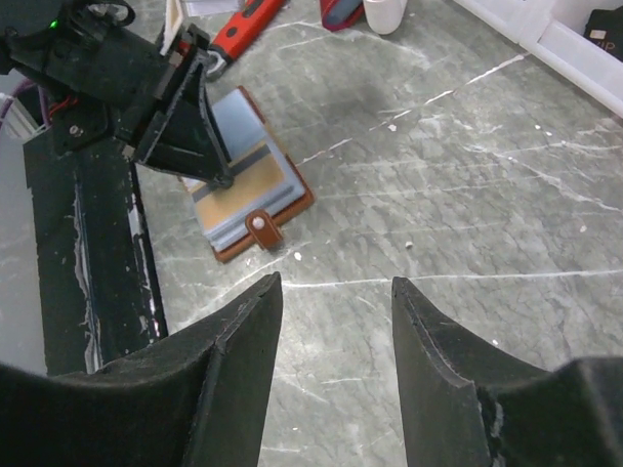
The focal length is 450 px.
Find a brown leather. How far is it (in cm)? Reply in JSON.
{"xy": [265, 232], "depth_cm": 37.8}
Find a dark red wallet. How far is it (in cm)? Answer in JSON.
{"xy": [341, 8], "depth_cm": 43.4}
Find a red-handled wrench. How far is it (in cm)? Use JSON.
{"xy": [248, 23], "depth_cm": 47.1}
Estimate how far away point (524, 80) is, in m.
0.38
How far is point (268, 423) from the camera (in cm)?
34.3
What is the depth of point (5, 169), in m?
0.51
